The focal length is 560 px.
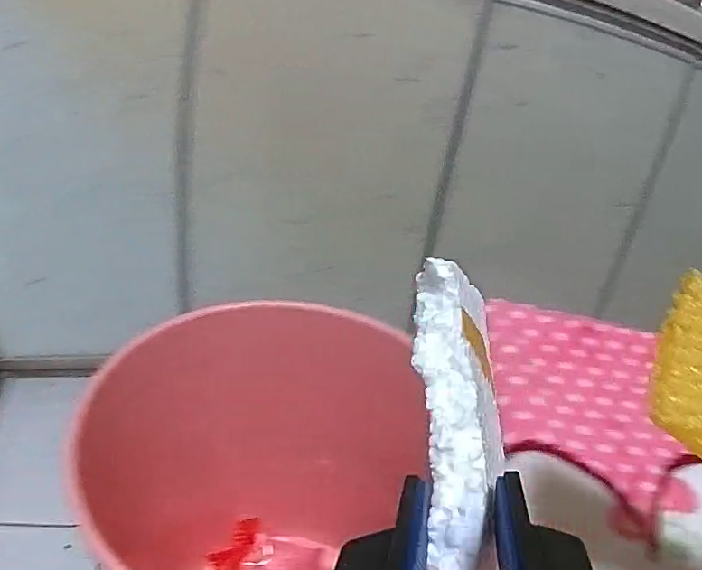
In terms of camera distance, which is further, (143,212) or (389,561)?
(143,212)

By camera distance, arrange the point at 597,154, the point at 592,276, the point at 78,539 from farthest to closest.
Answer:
the point at 592,276 > the point at 597,154 > the point at 78,539

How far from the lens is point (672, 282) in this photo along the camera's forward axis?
1049 mm

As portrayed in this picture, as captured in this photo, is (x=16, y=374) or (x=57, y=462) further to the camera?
(x=16, y=374)

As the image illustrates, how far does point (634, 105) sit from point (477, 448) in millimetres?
887

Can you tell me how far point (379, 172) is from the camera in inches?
32.46

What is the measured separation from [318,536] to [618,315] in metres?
0.888

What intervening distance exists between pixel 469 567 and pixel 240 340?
267 mm

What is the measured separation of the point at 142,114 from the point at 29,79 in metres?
0.184

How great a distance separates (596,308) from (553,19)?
1.952ft

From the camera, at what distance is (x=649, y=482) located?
0.264 meters

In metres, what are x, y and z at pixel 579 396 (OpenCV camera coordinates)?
(0.141, 0.068, 0.320)

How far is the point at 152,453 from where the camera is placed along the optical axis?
0.320 meters

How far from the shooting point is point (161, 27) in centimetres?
65.2

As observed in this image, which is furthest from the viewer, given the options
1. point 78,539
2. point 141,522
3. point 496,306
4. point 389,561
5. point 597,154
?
point 597,154

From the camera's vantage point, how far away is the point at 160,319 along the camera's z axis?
0.891 metres

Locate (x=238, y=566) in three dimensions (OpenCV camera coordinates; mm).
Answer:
(-96, 215, 392)

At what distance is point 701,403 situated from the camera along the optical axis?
5.24 inches

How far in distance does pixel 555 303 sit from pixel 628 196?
0.253 m

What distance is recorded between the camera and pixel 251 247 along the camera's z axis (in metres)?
0.856

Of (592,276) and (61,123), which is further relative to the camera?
(592,276)

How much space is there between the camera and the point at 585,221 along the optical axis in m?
0.929

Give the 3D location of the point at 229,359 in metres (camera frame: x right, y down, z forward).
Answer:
(-0.080, 0.046, 0.356)
